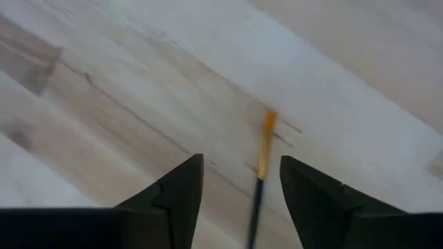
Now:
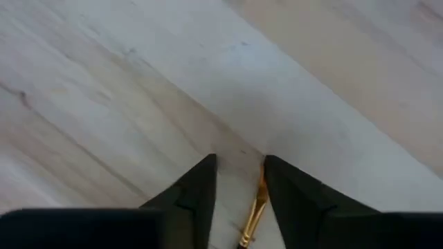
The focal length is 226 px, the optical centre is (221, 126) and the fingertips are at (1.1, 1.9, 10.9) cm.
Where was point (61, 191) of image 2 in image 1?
[133, 156]
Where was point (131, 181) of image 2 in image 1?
[179, 143]
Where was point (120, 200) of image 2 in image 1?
[173, 161]
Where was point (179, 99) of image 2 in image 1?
[202, 71]
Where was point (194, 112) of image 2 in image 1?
[215, 81]
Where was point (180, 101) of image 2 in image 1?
[203, 72]
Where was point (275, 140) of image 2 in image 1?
[283, 97]
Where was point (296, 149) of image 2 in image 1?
[301, 106]
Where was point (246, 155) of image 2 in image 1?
[258, 111]
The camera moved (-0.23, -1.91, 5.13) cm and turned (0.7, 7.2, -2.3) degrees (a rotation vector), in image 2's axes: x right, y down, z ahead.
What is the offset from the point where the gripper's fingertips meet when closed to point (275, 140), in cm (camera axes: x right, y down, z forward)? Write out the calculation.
In image 1: (283, 97)
Lens distortion: small
Corrected for the turn = (283, 97) rotated by (-0.7, -7.2, 2.3) degrees = (254, 102)
Parallax in y = 102 - 140 = -38 px
Pixels from centre = 102 - 126 = -24 px
Depth = (focal length · move down - pixels from centre · move ahead) / parallax = (226 · (-1.91) - (-24) · 5.13) / (-38) = (-431.66 - (-123.12)) / (-38) = -308.54 / (-38) = 8.1 cm
Right of the camera = (x - centre x) · depth / focal length = (275 - 221) · 8.1 / 226 = 1.9 cm
Down from the camera = (y - centre y) · depth / focal length = (140 - 126) · 8.1 / 226 = 0.5 cm
Offset = (right, down, depth) - fingertips = (1.9, 0.5, 8.1) - (1.1, 1.9, 10.9) = (0.8, -1.4, -2.8) cm
If I closed now, would that point be between the fingertips? no
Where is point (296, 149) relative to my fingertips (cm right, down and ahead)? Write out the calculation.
In image 1: (301, 106)
Lens distortion: small
Corrected for the turn = (301, 106) rotated by (-0.7, -7.2, 2.3) degrees = (271, 112)
Parallax in y = 112 - 149 = -37 px
Pixels from centre = 112 - 126 = -14 px
Depth = (focal length · move down - pixels from centre · move ahead) / parallax = (226 · (-1.91) - (-14) · 5.13) / (-37) = (-431.66 - (-71.82)) / (-37) = -359.84 / (-37) = 9.7 cm
Right of the camera = (x - centre x) · depth / focal length = (296 - 221) · 9.7 / 226 = 3.2 cm
Down from the camera = (y - centre y) · depth / focal length = (149 - 126) · 9.7 / 226 = 1.0 cm
Offset = (right, down, depth) - fingertips = (3.2, 1.0, 9.7) - (1.1, 1.9, 10.9) = (2.1, -0.9, -1.2) cm
If I closed now, would that point be between the fingertips? maybe
